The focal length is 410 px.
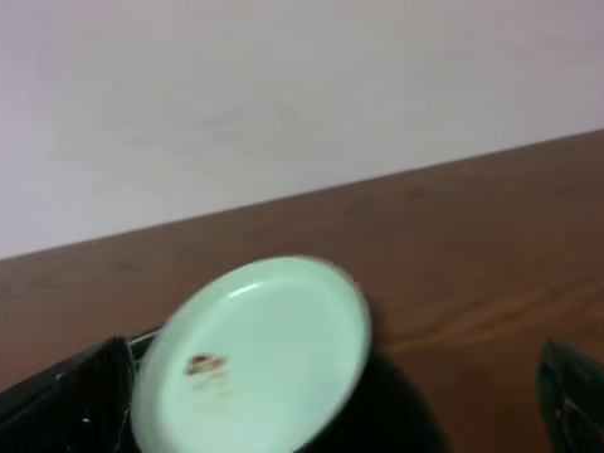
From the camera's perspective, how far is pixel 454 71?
52.6 centimetres

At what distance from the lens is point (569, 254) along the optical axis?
0.356 meters

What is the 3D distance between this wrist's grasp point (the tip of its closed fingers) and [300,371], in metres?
0.214

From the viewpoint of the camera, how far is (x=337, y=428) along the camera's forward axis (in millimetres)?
266

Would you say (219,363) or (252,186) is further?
(252,186)

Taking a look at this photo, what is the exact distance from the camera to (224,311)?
36.2cm

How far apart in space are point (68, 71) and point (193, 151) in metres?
0.184

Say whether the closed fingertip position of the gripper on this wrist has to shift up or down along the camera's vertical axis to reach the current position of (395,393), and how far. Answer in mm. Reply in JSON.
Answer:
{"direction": "down", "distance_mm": 81}

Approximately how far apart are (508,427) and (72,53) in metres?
0.624

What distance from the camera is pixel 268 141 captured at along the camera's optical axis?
0.584 metres

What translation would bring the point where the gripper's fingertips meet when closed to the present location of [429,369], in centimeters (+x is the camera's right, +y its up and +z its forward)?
(8.8, -7.0, 19.9)

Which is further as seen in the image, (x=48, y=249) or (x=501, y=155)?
(x=48, y=249)

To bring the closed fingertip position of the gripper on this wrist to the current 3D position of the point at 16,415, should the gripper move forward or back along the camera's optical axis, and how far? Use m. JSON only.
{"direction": "back", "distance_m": 0.027}

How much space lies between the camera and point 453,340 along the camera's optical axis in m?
0.310

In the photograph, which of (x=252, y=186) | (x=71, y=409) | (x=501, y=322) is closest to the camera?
(x=71, y=409)

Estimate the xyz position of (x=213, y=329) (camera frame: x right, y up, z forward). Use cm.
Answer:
(-7.5, -8.7, 35.3)

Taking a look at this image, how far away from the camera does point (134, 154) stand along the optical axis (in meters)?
0.605

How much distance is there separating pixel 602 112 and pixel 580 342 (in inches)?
16.87

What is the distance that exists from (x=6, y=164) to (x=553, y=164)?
2.519ft

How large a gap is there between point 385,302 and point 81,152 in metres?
0.495

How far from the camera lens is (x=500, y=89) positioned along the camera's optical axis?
535mm

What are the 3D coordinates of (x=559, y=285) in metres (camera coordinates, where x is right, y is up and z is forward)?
(0.217, -0.049, 0.329)

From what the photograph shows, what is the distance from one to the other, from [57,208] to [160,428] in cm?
48.5

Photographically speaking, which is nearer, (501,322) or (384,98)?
(501,322)

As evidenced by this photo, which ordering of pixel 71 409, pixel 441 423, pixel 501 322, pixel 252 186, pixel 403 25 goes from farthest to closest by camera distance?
pixel 252 186 > pixel 403 25 > pixel 501 322 > pixel 441 423 > pixel 71 409

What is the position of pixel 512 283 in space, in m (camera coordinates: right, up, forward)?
(0.185, -0.050, 0.345)

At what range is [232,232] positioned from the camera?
0.566 m
